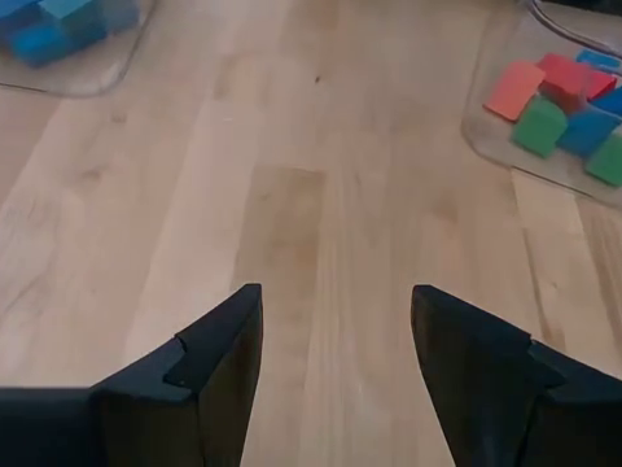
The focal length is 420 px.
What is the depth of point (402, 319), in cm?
24.3
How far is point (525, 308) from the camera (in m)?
0.257
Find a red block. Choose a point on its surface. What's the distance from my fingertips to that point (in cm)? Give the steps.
Where the fingertips would meet: at (338, 311), depth ≈ 11.0 cm
Red block: at (518, 83), depth ≈ 33.4 cm
Forward = object depth - fingertip depth = 33.4 - 11.0 = 22.4 cm
Right of the fingertips ≈ 16.6 cm
Down from the fingertips ≈ -14.3 cm
Distance = sqrt(forward^2 + right^2 + down^2) = sqrt(22.4^2 + 16.6^2 + (-14.3)^2) = 31.3 cm
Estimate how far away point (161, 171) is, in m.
0.271
